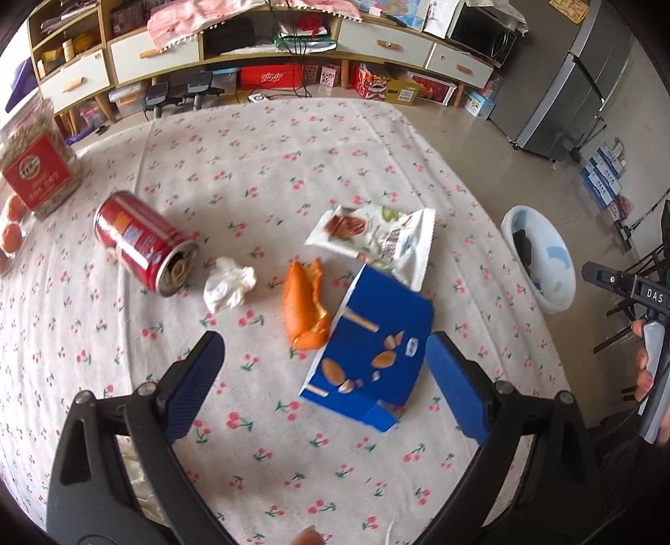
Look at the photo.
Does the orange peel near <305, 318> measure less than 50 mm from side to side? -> Yes
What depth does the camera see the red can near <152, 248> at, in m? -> 0.140 m
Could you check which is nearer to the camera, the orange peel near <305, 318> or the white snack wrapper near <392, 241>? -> The orange peel
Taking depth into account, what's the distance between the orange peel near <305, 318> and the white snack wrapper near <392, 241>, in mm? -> 101 mm
